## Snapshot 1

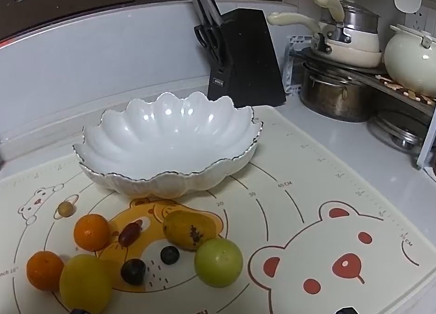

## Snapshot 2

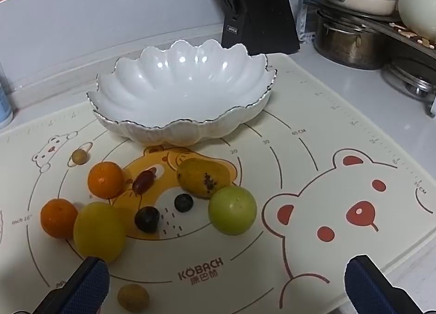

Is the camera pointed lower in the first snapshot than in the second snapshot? No.
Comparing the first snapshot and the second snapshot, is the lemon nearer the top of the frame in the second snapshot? Yes.
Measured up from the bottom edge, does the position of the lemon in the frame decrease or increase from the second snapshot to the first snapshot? Decrease.
